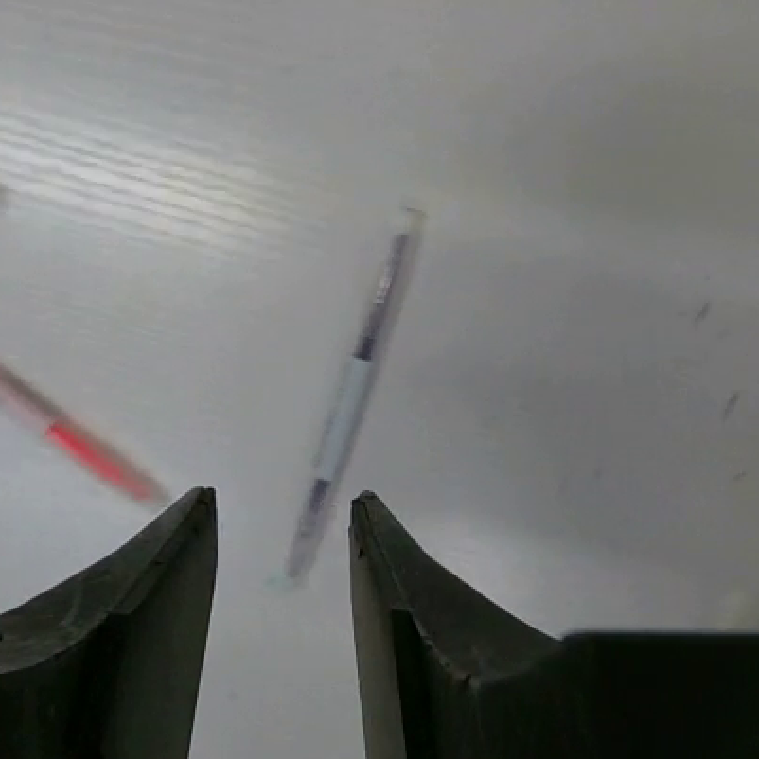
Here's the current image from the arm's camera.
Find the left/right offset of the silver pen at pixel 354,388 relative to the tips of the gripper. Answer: 2.1 cm right
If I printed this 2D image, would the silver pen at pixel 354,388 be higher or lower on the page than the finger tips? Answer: higher
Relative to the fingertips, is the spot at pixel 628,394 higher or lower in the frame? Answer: higher
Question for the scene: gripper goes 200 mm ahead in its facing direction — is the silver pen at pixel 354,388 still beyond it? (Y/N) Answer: N
